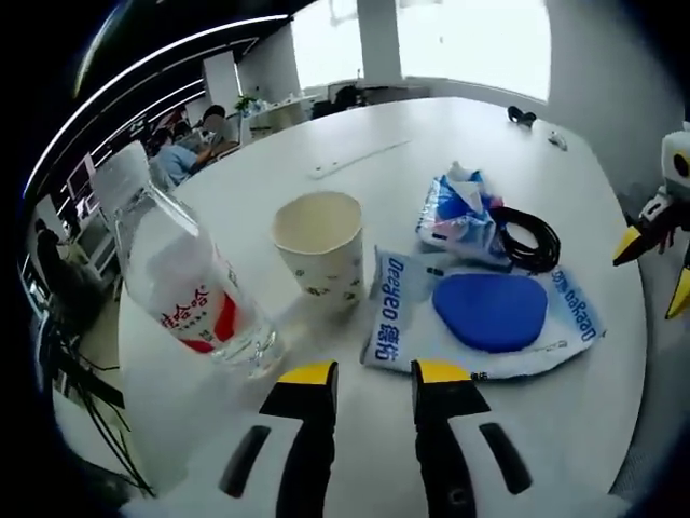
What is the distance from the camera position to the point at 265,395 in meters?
0.14

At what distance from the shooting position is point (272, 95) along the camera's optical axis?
362.2cm

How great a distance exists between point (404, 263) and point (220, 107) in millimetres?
2431

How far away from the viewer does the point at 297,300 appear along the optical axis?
0.21 meters

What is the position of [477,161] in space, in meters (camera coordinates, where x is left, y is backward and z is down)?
(-0.225, -0.393, -0.214)

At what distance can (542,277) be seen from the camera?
0.18 metres

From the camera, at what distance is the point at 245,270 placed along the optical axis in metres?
0.24

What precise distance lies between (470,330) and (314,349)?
12.3cm

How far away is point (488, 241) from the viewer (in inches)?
7.42

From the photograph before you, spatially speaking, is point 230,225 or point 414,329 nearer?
point 414,329

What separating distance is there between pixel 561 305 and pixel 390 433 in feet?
0.61

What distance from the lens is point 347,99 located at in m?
2.00

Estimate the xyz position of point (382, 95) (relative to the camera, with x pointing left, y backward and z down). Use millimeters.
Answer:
(-169, -2050, -1926)

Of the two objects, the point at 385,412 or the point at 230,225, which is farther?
the point at 230,225

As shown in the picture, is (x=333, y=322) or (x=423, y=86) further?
(x=423, y=86)

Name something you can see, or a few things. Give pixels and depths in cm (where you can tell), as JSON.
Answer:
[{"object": "bottle", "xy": [194, 297], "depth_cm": 8.3}, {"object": "coiled cable", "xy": [528, 240]}, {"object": "paper cup", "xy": [319, 248]}, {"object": "wipes pack", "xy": [485, 318], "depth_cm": 15.9}, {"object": "blue pouch", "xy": [458, 216]}]

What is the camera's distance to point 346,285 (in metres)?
0.16

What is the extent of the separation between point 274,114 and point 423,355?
403.7 centimetres
